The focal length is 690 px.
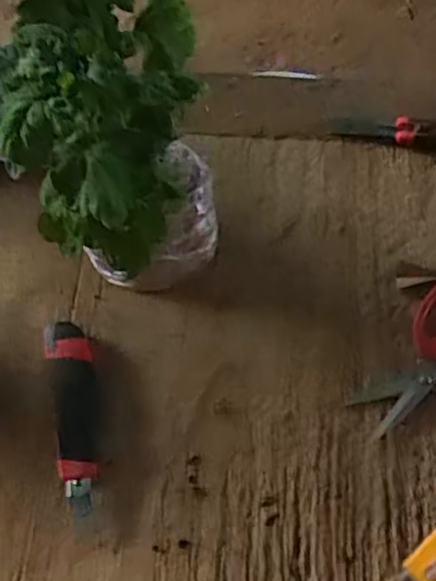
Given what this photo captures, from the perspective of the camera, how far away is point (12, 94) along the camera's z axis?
1.301 ft

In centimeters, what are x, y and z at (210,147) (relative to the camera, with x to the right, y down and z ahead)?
(-0.7, -14.6, 70.4)

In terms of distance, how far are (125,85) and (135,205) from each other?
73mm

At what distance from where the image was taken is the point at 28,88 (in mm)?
400

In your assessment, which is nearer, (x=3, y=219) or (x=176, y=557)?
(x=176, y=557)

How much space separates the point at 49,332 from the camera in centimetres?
60.2

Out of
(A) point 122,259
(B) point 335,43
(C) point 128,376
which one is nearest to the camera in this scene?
(A) point 122,259

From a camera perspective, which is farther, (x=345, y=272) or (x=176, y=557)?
(x=345, y=272)

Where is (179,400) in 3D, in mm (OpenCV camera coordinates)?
(-33, 94, 590)

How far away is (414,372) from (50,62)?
0.394 meters

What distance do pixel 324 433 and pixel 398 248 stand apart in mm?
200

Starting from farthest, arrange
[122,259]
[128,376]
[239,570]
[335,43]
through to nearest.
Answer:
1. [335,43]
2. [128,376]
3. [239,570]
4. [122,259]

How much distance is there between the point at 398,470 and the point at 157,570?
21.2 centimetres

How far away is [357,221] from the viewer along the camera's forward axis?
670 mm

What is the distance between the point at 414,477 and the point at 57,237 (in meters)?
0.347

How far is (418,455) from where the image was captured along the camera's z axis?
0.573 meters

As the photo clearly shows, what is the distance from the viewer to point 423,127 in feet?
2.322

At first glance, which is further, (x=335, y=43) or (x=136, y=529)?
(x=335, y=43)

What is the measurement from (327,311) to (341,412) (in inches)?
3.80

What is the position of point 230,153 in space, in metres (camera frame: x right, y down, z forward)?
(0.013, -0.141, 0.706)

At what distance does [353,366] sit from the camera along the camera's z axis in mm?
608

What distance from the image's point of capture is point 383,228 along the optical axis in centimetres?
67.0

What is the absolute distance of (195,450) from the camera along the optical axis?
572 mm
